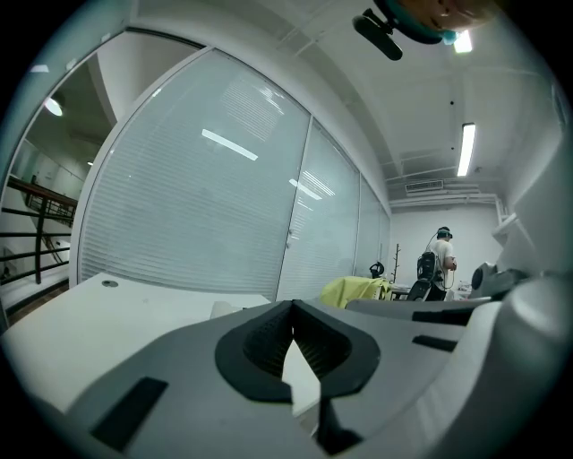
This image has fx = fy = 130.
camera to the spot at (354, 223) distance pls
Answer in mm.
1537 millimeters
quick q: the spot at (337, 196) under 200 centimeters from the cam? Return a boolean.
true
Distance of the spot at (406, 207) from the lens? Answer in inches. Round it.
113 inches
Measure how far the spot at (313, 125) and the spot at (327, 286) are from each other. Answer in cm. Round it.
147 centimeters
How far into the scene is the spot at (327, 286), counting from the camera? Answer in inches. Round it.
37 inches
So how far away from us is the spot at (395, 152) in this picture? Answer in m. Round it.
2.13 meters
